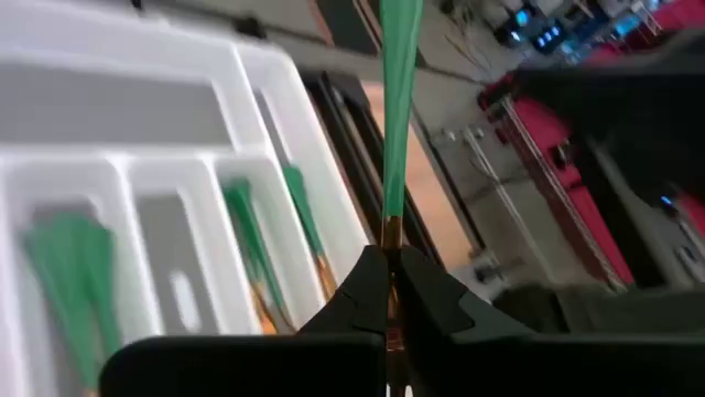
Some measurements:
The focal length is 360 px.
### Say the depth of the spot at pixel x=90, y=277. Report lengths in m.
0.222

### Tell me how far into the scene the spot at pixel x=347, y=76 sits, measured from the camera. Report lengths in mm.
482

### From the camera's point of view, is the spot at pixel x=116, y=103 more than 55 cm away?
no

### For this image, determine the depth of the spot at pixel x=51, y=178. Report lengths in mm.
216

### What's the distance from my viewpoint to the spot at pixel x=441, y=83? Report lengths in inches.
112.0

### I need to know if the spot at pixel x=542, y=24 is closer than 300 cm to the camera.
no

